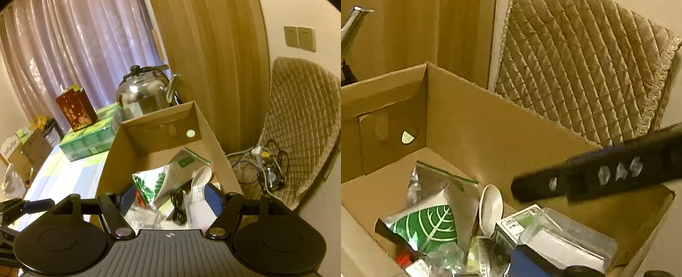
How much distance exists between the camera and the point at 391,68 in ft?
2.499

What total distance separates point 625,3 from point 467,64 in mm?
445

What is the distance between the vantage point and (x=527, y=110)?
37.1cm

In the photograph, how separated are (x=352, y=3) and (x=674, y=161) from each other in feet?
2.150

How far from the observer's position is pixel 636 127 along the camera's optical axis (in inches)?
28.05

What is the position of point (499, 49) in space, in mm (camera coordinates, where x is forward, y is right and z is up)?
(975, -26, 241)

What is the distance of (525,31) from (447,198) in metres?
0.602

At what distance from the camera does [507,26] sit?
86.0 cm

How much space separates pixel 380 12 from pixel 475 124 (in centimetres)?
40.7

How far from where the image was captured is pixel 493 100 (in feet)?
1.307

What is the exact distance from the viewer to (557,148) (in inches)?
14.16

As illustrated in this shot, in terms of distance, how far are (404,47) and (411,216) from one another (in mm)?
563

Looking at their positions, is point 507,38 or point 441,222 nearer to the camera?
point 441,222

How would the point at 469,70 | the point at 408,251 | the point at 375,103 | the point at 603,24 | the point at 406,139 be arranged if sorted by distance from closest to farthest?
the point at 408,251, the point at 375,103, the point at 406,139, the point at 603,24, the point at 469,70

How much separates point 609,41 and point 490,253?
1.781ft

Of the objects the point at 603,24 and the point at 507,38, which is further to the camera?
the point at 507,38

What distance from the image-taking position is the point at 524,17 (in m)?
0.829

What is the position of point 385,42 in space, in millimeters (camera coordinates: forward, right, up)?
(724, -257, 206)

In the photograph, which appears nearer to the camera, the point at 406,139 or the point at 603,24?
the point at 406,139

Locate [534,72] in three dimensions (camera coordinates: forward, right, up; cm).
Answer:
(85.4, 5.6, 15.4)

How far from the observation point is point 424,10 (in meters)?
0.769

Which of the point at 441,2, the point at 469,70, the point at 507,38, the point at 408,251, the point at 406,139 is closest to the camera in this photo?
the point at 408,251

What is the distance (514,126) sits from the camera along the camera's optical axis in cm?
38.9
